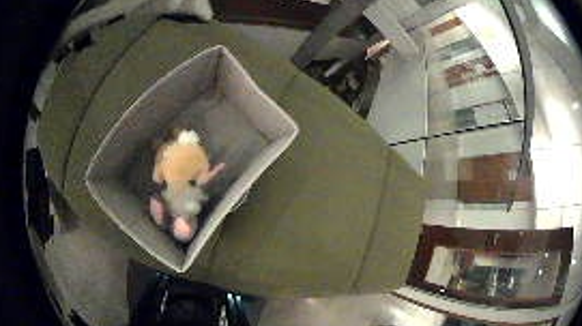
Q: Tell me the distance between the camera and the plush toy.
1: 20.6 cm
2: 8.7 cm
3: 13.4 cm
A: 1: 20.6 cm
